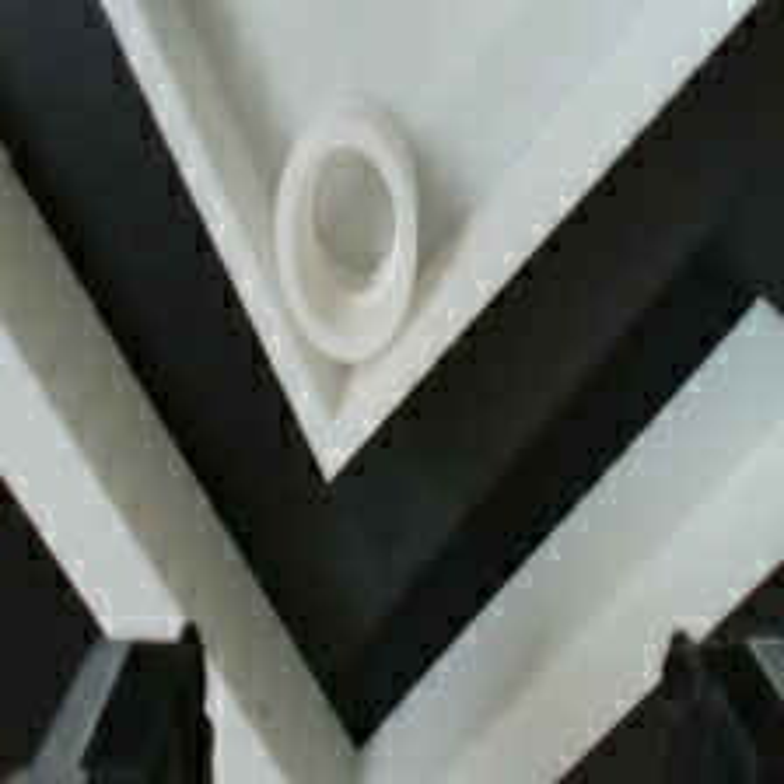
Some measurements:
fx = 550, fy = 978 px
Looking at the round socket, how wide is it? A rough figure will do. 4 cm
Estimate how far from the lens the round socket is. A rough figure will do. 15 cm
